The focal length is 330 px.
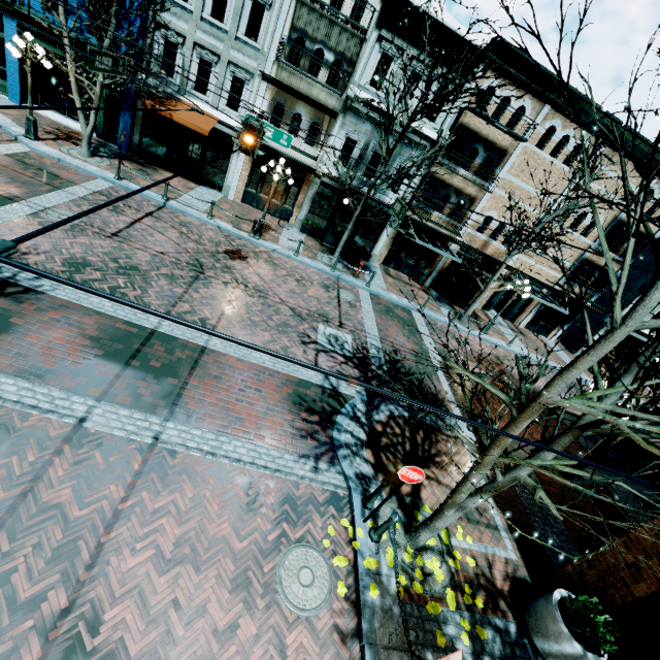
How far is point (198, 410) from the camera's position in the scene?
7.23 meters

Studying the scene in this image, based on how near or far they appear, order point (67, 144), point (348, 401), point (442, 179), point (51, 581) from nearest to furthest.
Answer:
1. point (51, 581)
2. point (348, 401)
3. point (67, 144)
4. point (442, 179)

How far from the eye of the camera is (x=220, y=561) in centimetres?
526

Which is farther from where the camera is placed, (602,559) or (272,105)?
(272,105)

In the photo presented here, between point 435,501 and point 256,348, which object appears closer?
point 256,348

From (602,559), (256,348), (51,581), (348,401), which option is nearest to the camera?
(256,348)

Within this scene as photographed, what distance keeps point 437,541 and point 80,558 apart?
6.42 m

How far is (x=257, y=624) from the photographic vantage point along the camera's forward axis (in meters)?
4.86

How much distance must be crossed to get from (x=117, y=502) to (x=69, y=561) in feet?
2.88

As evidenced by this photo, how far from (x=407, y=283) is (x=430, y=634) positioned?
17.4 meters

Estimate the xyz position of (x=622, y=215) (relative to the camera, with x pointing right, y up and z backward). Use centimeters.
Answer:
(1729, 680, -1952)

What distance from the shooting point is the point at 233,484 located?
632 cm

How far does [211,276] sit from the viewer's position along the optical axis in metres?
11.7

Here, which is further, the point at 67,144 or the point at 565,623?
the point at 67,144

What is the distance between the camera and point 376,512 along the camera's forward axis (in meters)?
7.00

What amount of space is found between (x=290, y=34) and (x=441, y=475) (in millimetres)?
19259

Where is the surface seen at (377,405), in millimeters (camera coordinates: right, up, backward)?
(1451, -2293, -9984)

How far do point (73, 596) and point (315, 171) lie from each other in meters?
18.5

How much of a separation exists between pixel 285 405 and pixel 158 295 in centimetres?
505

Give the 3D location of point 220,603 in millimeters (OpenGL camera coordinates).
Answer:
(-1617, -4032, -4859)

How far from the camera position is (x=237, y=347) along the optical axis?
370 inches

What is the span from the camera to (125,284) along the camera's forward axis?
947 cm

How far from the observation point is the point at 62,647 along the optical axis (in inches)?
155
